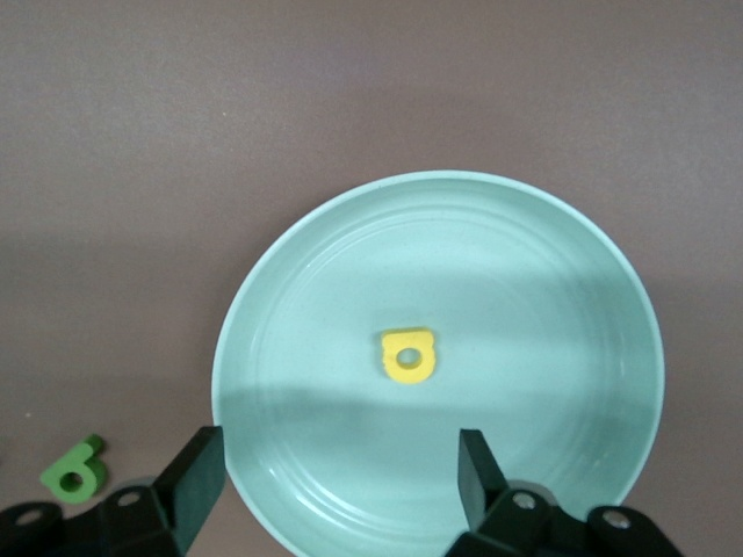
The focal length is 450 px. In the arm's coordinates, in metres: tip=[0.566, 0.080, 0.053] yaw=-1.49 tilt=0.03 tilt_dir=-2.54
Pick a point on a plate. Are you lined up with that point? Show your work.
Plate: at (535, 308)
Where the gripper would land: (349, 389)
Offset right in the image ≈ 0.088 m
Offset up in the image ≈ 0.039 m
Image right, in the arm's axes = (cos(yaw), sin(yaw)) = (cos(-1.49), sin(-1.49)) = (0.081, -0.997)
Image up, in the arm's axes = (-sin(yaw), cos(yaw)) = (0.997, 0.081)
Move = offset right × image right + offset up × image up = 0.088 × (0.081, -0.997) + 0.039 × (0.997, 0.081) = (0.046, -0.085) m
New position = tip + move = (0.566, 0.080) + (0.046, -0.085) = (0.612, -0.005) m
Length of the move = √(0.046² + (-0.085)²) = 0.097 m
Lined up (within 0.02 m)? 0.097 ≥ 0.02, so no
